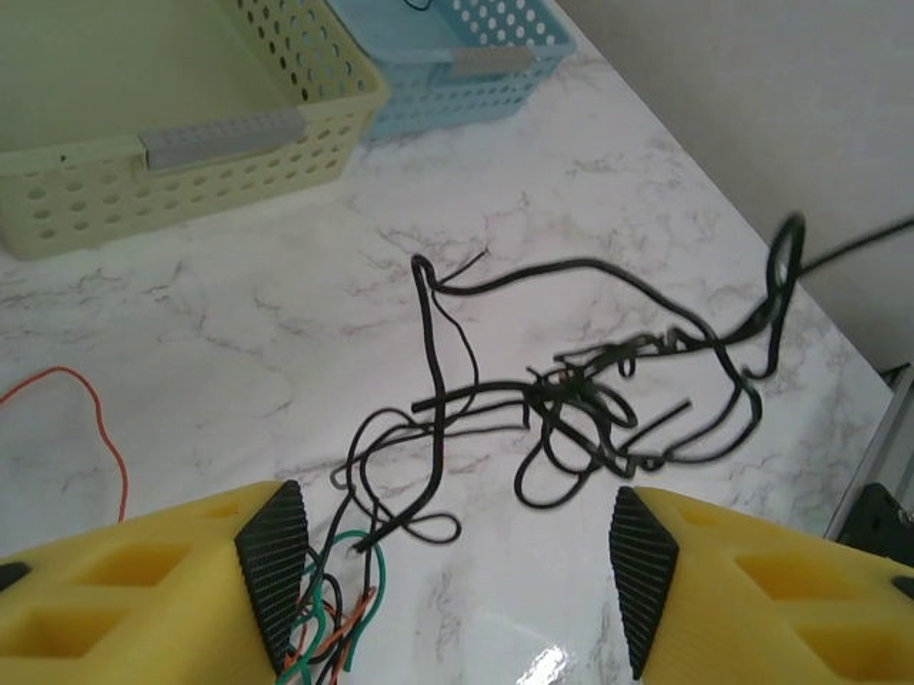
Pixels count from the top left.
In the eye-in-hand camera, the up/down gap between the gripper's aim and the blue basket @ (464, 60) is 0.056 m up.
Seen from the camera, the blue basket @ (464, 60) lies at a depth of 0.370 m.
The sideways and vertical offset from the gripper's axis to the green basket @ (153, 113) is 0.195 m to the left and 0.029 m up.
